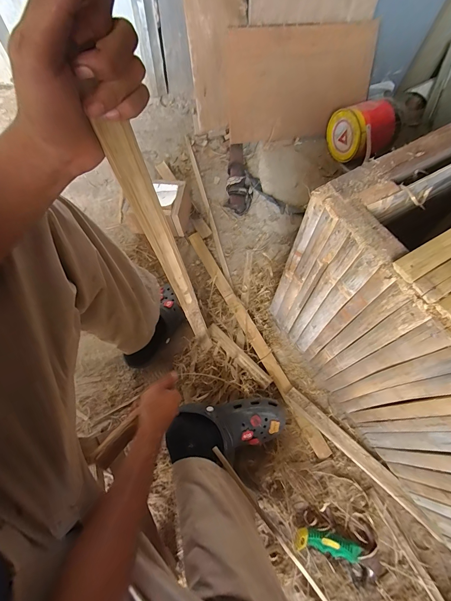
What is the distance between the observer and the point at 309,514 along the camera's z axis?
1.958 feet

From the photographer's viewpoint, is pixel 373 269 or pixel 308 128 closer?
pixel 373 269

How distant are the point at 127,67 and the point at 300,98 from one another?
0.981m

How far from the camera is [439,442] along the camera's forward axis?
424 mm

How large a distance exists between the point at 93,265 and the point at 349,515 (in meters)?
0.680

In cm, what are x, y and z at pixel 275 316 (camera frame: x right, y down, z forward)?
(13.0, 4.2, 76.5)

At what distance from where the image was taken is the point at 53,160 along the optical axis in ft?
0.715

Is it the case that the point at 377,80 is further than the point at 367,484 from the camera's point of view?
Yes

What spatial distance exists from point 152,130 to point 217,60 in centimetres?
31.5

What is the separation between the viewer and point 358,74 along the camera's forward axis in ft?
3.058

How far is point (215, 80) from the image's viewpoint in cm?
93.5

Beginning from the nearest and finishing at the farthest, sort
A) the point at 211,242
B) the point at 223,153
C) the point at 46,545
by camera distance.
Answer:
the point at 46,545 → the point at 211,242 → the point at 223,153

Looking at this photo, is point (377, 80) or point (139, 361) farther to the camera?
point (377, 80)

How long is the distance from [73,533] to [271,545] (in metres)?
0.418

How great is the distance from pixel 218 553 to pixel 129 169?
528mm

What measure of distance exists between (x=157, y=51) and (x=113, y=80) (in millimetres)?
1083

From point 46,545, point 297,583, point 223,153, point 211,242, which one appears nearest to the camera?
point 46,545

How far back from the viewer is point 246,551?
1.437 feet

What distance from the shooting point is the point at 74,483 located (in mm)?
373

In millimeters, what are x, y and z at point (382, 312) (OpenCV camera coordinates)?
(213, 16, 395)

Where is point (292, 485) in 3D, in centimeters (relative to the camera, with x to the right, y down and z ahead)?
(14.4, 39.6, 62.3)

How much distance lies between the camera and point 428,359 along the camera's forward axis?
0.363 meters

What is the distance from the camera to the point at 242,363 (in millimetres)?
717
